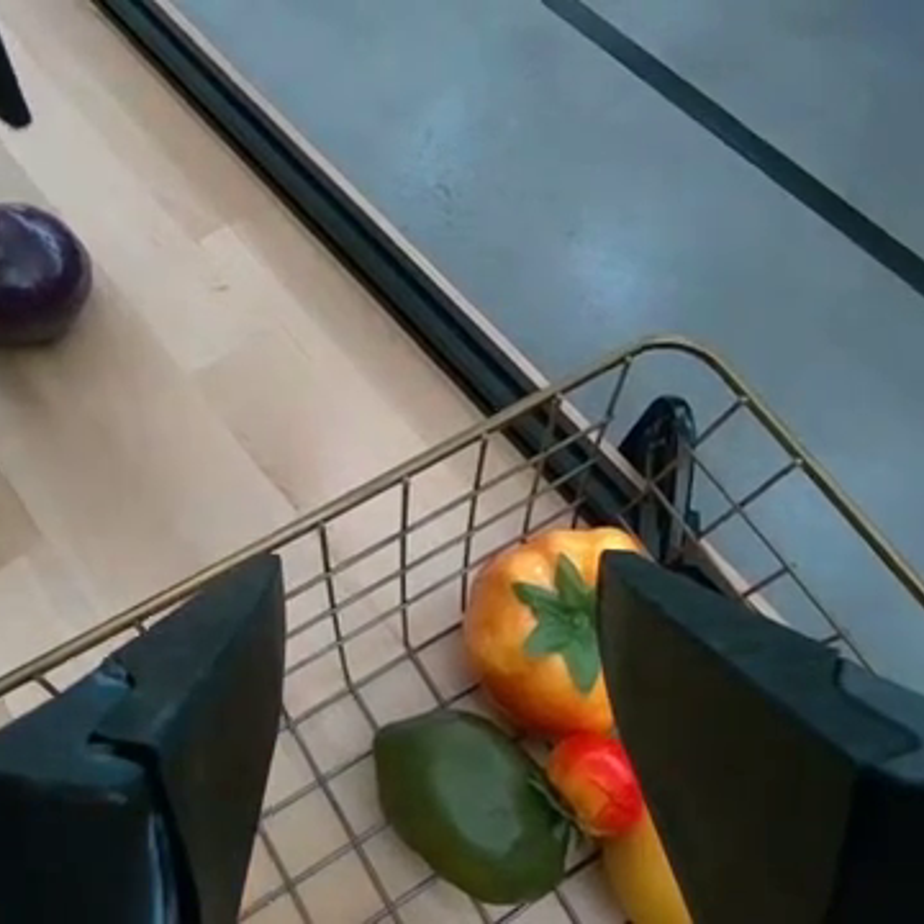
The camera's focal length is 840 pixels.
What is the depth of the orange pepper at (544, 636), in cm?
30.8
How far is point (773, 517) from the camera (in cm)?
126.7
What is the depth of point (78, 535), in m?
0.365
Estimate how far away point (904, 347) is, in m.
1.407
